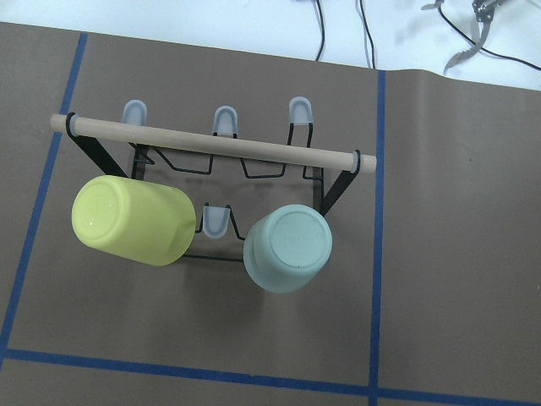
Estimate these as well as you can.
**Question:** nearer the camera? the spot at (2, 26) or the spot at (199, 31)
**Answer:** the spot at (2, 26)

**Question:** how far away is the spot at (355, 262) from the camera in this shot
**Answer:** approx. 46.6 cm

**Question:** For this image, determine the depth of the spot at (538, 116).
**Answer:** approx. 53.2 cm

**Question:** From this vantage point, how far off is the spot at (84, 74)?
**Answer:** approx. 50.6 cm

